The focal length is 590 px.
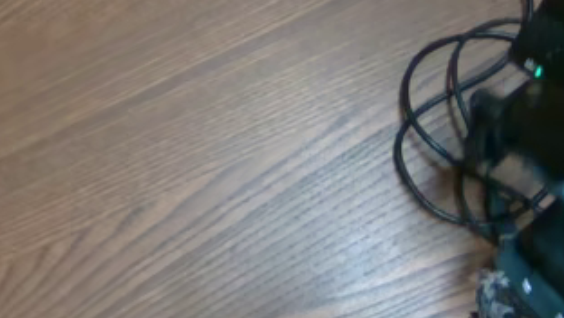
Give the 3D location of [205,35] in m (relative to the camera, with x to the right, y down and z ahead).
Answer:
(-0.068, -0.108, 0.504)

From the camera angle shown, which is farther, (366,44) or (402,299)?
(366,44)

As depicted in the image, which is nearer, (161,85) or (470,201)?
(470,201)

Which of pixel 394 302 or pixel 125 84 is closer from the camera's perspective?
pixel 394 302

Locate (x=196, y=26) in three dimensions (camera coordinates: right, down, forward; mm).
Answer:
(-76, -117, 508)

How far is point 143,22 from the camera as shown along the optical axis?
0.511 m

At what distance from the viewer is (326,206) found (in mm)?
463

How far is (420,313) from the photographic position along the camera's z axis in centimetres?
44.2

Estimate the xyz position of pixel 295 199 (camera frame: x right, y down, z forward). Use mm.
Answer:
(8, 31, 465)

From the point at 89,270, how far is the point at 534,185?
34.1 cm

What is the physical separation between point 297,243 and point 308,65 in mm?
145

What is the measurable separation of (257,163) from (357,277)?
113 millimetres

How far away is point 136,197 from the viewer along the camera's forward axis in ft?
1.545

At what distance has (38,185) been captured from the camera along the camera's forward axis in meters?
0.477

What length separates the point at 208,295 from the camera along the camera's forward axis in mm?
450

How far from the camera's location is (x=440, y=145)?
0.472 metres

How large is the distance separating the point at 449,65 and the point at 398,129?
0.219 feet

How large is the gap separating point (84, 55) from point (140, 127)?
9.1cm

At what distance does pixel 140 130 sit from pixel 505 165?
0.932ft

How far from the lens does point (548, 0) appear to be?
251mm

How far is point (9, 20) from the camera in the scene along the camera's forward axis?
0.519 metres
